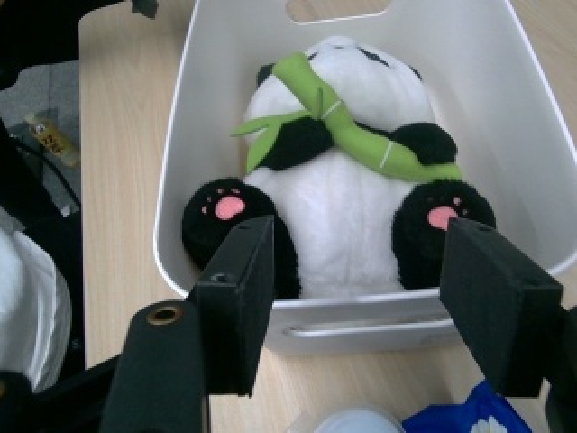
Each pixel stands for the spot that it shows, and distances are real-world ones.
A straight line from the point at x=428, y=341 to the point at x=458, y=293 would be 15.8cm long.
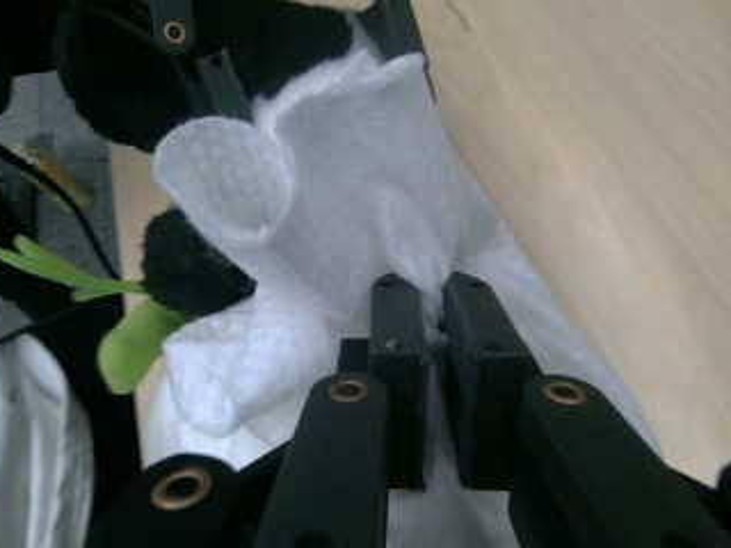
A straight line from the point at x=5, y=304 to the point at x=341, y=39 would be 126.1cm long.
